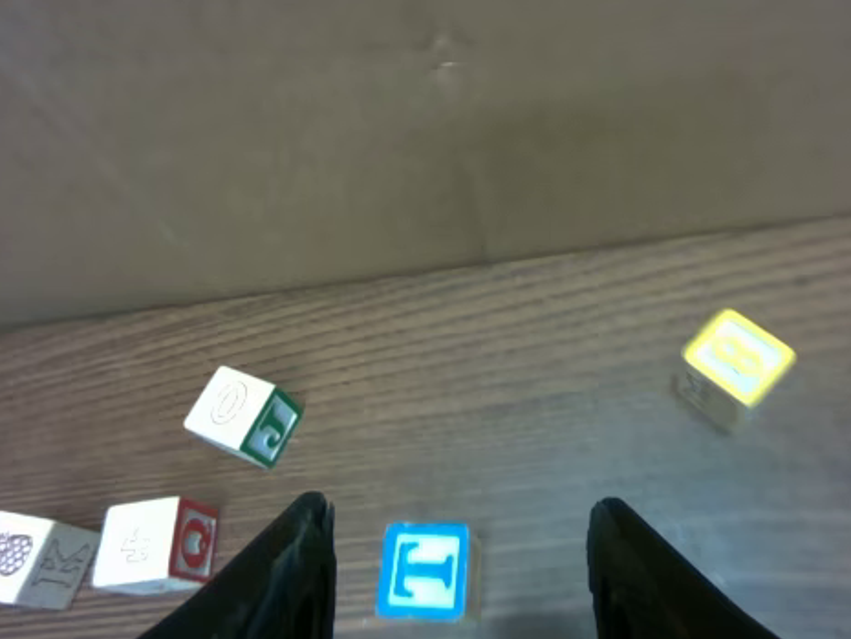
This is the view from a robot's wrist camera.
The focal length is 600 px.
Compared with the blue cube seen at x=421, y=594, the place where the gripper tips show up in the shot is higher.
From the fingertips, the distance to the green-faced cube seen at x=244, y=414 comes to 17.3 centimetres.
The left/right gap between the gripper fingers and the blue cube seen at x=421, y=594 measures 1.8 centimetres left.
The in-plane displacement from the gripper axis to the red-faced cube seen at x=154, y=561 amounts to 11.7 centimetres left and 10.1 centimetres down.
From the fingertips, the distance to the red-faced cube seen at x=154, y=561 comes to 17.6 centimetres.
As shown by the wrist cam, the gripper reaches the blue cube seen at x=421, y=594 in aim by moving down.
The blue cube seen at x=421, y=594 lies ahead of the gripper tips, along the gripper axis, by 6.5 centimetres.
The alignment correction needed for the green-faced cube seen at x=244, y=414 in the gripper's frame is 9.5 centimetres left and 6.8 centimetres down.
